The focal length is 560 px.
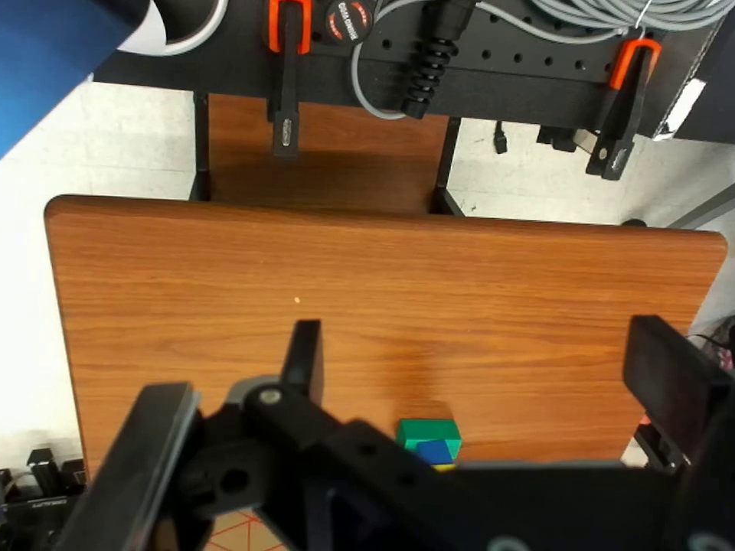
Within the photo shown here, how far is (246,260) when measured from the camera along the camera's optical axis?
0.47m

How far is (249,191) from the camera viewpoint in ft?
3.92

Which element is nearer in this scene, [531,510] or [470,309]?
[531,510]

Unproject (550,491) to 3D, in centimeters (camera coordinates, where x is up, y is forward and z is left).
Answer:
(-3.5, 9.0, -3.0)

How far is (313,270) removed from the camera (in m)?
0.48

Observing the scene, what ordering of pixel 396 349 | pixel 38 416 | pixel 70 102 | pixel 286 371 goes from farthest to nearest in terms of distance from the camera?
pixel 38 416, pixel 70 102, pixel 396 349, pixel 286 371

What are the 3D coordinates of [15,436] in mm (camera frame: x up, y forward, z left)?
(-442, 1568, 963)

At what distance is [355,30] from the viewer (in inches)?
15.72

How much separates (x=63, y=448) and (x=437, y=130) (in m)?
1.35

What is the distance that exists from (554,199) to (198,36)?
1.22 m

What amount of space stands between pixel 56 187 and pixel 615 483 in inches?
53.85

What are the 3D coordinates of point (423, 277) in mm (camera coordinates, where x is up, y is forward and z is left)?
(-2, 504, -50)

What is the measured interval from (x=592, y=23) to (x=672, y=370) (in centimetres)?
36.1

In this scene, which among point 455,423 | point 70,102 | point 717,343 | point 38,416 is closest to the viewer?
point 455,423

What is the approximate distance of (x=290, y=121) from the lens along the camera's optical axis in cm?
41.4

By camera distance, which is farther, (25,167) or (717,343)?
(717,343)

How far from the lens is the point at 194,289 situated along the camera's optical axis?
18.71 inches

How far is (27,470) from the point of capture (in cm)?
163.5

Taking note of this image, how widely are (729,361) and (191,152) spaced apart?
5.584 feet

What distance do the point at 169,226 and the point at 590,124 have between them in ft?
1.18

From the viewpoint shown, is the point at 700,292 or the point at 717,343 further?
the point at 717,343

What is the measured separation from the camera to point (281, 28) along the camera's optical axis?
1.291 feet

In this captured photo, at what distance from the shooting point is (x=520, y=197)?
141.9 cm
